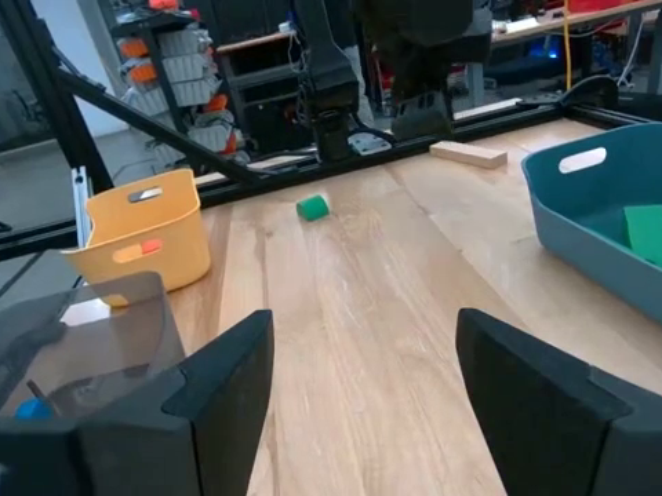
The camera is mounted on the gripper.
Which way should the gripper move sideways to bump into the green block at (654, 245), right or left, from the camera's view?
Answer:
right
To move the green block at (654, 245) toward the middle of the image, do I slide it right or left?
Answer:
left
